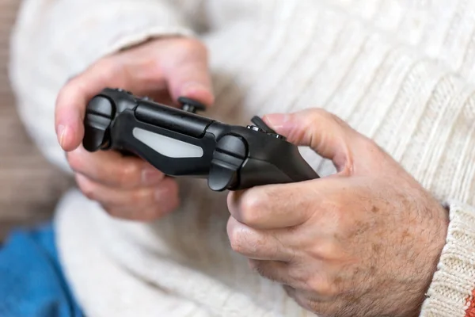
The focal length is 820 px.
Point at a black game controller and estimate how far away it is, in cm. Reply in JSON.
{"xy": [192, 142], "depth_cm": 53.3}
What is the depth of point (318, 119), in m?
0.590
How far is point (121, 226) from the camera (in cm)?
79.3
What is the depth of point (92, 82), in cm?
65.7
